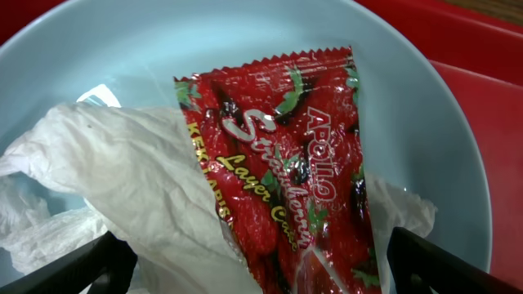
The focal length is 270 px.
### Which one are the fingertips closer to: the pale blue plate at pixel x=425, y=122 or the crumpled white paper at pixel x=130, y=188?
That's the crumpled white paper.

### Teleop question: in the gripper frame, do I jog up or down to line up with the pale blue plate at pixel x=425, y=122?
In the gripper frame, the vertical direction toward the pale blue plate at pixel x=425, y=122 is up.

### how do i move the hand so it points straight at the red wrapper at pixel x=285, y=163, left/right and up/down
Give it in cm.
Move 1.0 cm to the right and 2.4 cm up.

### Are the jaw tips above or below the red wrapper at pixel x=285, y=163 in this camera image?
The jaw tips appear below the red wrapper at pixel x=285, y=163 in the camera image.

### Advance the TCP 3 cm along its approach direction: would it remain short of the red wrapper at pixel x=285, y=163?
No

